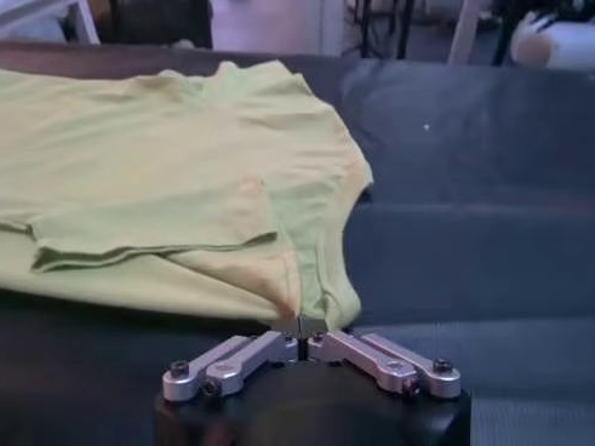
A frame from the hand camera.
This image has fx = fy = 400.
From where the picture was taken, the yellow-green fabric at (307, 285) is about twenty-seven centimetres away.
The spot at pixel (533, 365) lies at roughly twenty-three centimetres from the camera.
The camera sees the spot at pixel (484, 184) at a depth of thirty-six centimetres.
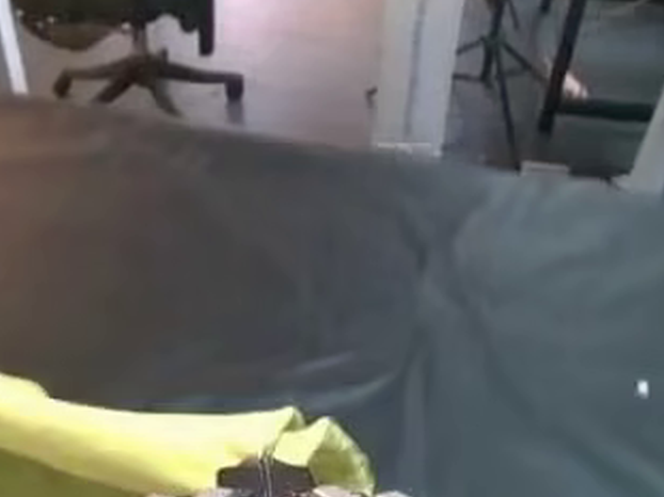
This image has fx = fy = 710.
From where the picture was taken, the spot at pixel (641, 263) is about forty-five centimetres away.
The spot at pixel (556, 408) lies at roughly thirty-six centimetres from the camera.
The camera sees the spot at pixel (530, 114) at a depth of two hundred thirty-one centimetres.
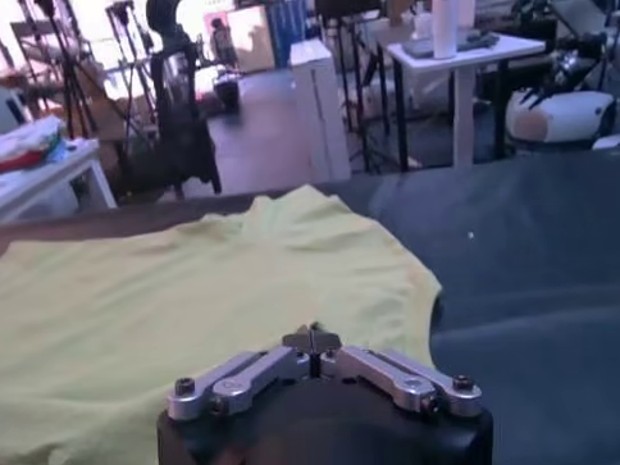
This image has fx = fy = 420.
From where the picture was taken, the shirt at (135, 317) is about forty-one centimetres away.
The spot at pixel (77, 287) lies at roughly forty-eight centimetres from the camera.
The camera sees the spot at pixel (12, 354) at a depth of thirty-nine centimetres.
